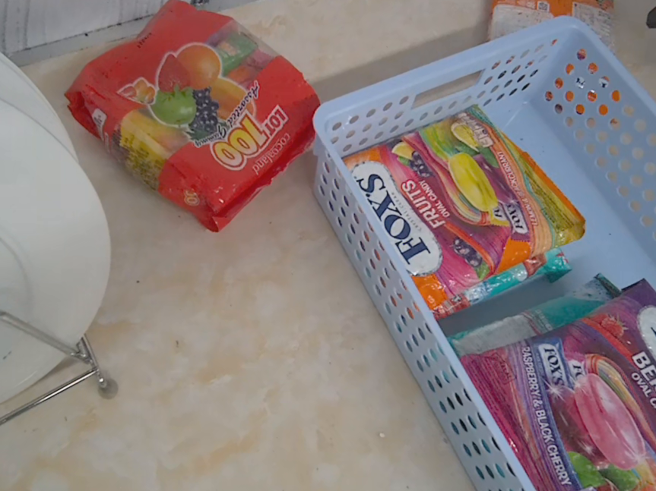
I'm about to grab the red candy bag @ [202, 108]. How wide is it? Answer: 15.1 cm.
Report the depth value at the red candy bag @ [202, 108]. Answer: 38.7 cm.
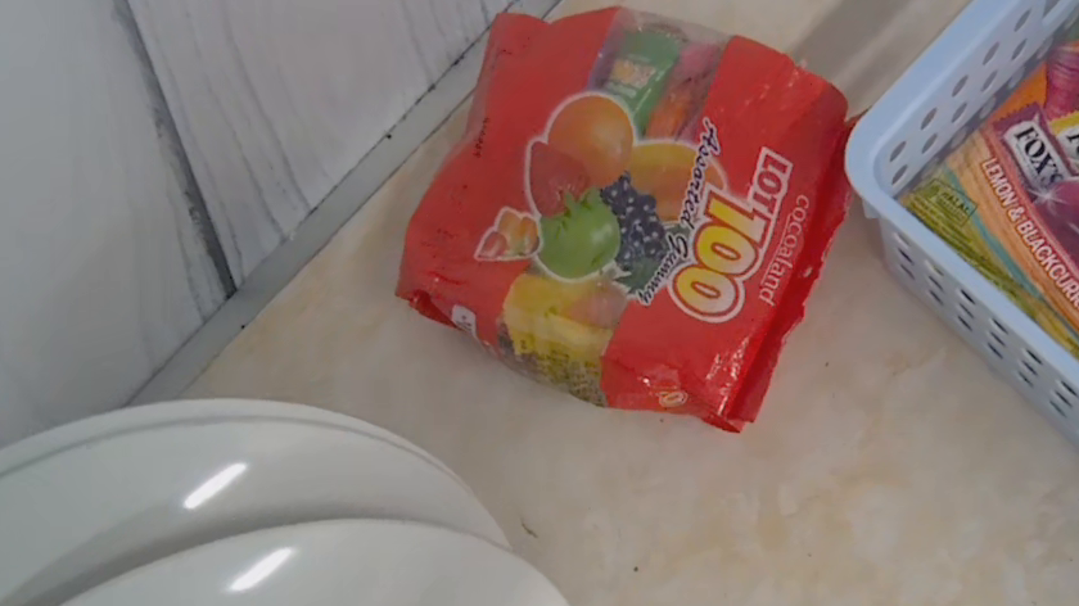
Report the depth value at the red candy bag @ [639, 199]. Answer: 33.3 cm.
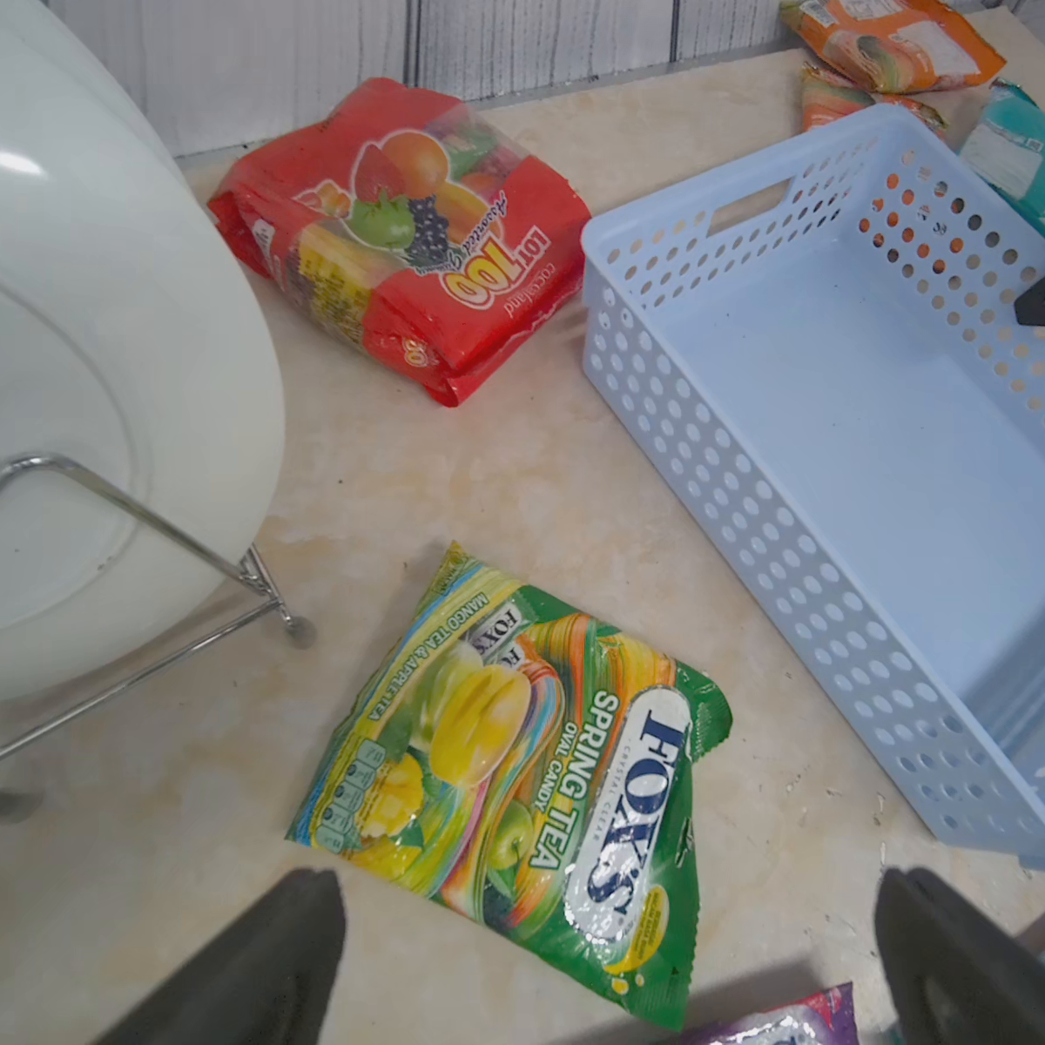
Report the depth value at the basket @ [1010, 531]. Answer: 34.6 cm.
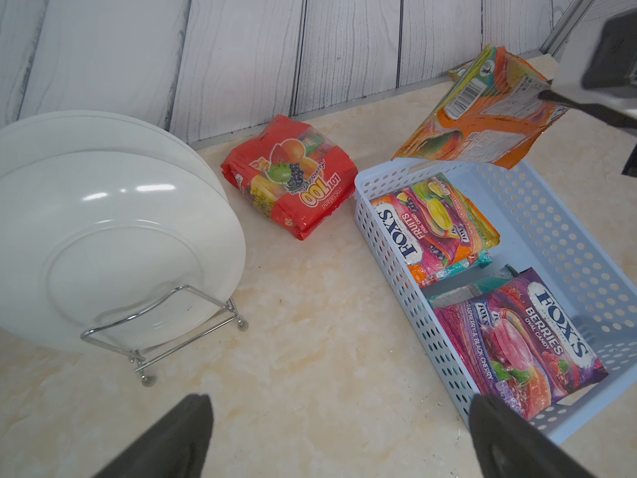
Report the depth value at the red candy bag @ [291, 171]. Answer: 39.1 cm.
